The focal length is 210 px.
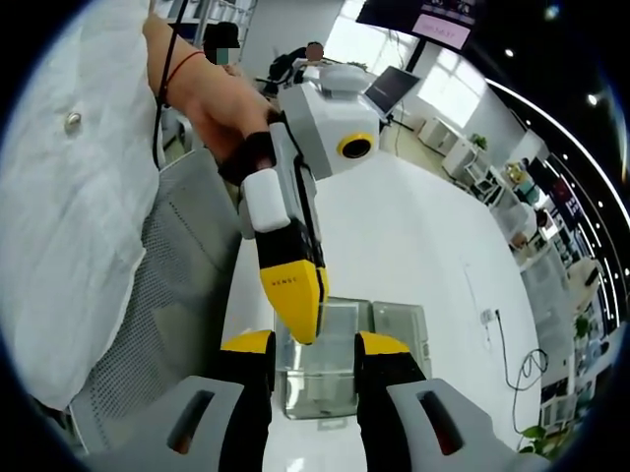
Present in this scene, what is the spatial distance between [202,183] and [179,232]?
7.2cm

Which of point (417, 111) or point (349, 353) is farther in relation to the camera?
point (417, 111)

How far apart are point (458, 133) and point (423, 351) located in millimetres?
4963

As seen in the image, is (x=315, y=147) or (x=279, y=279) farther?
(x=315, y=147)

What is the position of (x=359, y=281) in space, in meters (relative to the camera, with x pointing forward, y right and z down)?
(0.355, 0.077, 0.073)

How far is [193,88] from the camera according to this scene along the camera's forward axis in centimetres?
11.4

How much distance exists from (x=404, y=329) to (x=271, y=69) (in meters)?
2.447

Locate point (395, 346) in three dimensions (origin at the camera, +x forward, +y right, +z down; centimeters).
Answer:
(8.3, 3.7, 5.0)

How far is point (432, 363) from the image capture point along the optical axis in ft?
0.961

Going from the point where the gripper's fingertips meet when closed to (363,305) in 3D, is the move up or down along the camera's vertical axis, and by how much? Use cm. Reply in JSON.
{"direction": "down", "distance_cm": 3.2}

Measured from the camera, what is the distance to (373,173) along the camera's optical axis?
604 millimetres

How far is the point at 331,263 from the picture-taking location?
360mm

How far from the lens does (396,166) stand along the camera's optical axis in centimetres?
70.1

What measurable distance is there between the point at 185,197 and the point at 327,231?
0.261 meters

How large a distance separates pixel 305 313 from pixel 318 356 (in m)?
0.197

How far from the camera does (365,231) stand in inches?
17.12

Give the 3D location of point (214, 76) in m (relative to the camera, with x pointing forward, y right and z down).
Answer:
(0.114, -0.083, -0.133)

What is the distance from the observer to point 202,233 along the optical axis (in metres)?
0.259

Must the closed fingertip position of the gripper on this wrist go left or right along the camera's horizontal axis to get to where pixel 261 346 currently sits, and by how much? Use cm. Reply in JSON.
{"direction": "left", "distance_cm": 2.9}

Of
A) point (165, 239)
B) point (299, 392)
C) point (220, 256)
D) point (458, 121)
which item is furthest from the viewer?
point (458, 121)

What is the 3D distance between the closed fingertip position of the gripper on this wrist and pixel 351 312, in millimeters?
200

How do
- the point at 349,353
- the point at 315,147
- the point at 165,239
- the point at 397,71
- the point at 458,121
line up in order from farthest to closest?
the point at 458,121 → the point at 397,71 → the point at 349,353 → the point at 165,239 → the point at 315,147

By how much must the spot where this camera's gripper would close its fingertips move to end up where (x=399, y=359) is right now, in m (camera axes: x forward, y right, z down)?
(-0.053, 0.031, -0.011)

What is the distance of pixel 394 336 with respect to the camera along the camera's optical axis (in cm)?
28.3

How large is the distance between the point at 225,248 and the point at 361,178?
415 millimetres

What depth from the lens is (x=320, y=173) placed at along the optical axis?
0.174 metres

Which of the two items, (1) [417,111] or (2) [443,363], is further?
(1) [417,111]
